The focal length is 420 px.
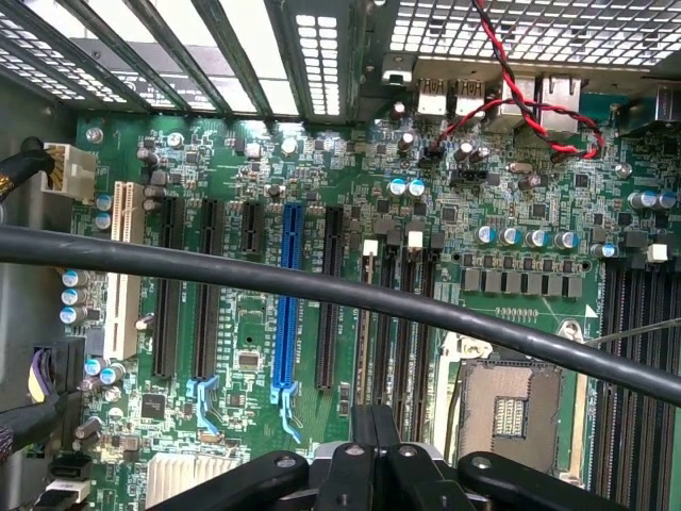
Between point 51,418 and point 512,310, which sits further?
point 512,310

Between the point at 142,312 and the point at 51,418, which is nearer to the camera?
the point at 51,418

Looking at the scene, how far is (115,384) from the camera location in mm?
215

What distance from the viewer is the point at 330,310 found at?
0.679 ft

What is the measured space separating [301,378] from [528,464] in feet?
0.408

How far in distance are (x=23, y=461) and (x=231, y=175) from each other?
17.5 cm

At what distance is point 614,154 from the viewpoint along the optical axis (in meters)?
0.214

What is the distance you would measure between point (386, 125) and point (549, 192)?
9.1cm

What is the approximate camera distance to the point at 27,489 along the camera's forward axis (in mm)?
207

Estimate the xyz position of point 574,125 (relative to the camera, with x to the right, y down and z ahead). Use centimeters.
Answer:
(10.4, -6.0, 18.3)

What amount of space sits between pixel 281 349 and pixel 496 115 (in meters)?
0.150

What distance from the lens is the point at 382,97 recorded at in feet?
0.701

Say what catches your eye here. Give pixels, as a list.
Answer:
- black cable (319, 284)

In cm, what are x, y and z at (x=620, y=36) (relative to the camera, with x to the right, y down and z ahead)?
(10.5, -8.3, 15.4)

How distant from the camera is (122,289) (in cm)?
20.0

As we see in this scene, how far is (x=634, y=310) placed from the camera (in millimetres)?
211

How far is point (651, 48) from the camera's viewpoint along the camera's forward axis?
161mm
